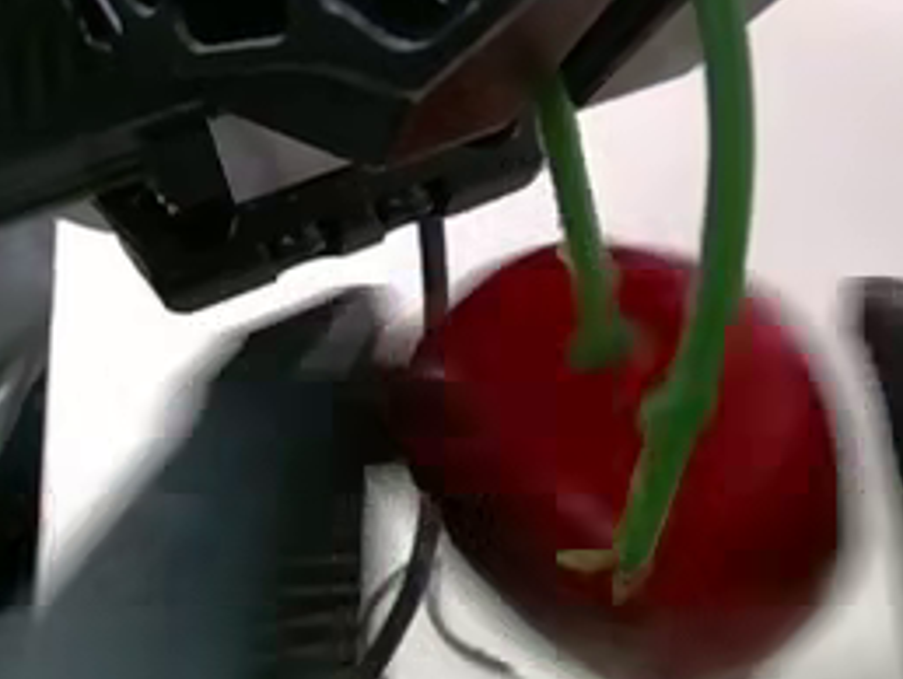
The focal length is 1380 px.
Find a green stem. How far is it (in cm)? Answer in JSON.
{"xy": [607, 337], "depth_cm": 8.0}
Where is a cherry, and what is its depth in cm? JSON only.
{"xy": [519, 439], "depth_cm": 7.9}
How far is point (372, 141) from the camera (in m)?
0.072
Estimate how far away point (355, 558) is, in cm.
7.3
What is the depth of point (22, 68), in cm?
10.3
